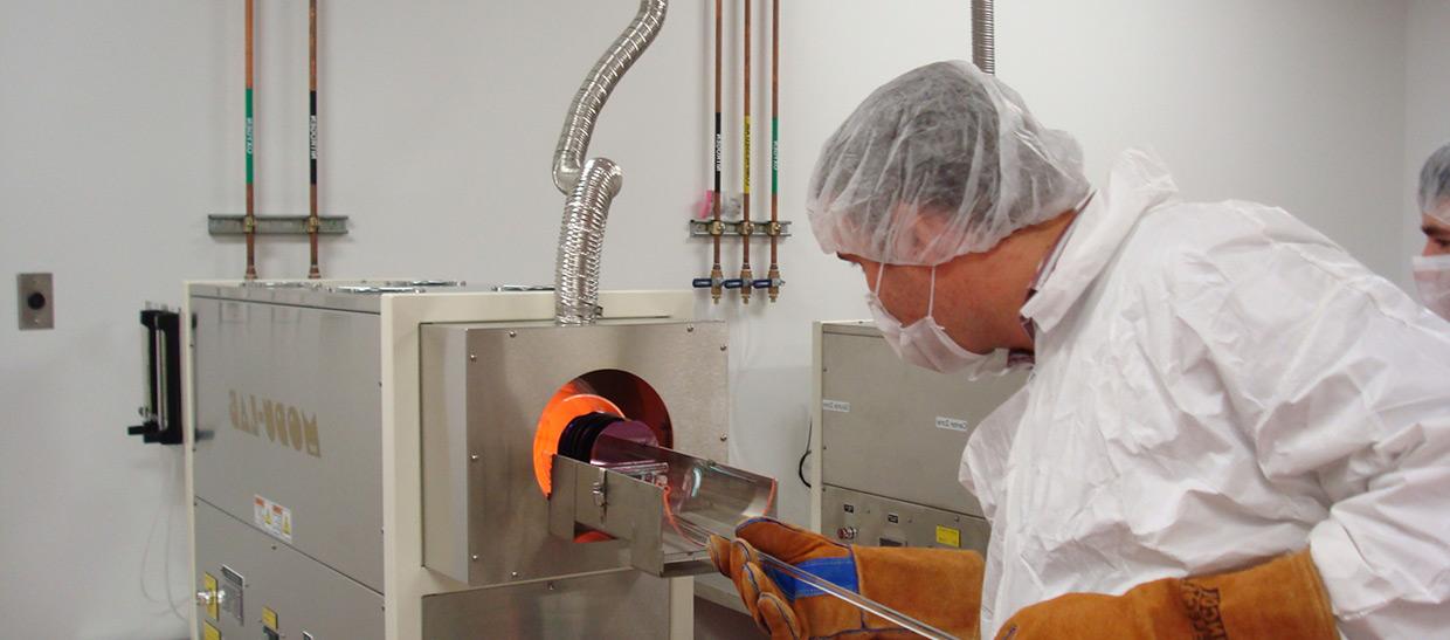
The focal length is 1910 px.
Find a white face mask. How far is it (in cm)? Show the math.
Position in the image: (930, 338)
Edges: (865, 301), (1001, 372)
Apparent size = √((1001 − 865)² + (372 − 301)²) = 153 px
Real size ≈ 15.9 cm
Depth = focal length × real size / apparent size = 1910 × 15.9 / 153 = 198.5 cm
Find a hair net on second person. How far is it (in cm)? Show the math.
Position in the image: (940, 169)
Edges: (809, 194), (1076, 143)
Apparent size = √((1076 − 809)² + (194 − 143)²) = 272 px
Real size ≈ 26.8 cm
Depth = focal length × real size / apparent size = 1910 × 26.8 / 272 = 188.2 cm
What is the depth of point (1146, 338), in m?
1.715
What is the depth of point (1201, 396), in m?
1.680
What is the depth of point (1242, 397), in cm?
165.2
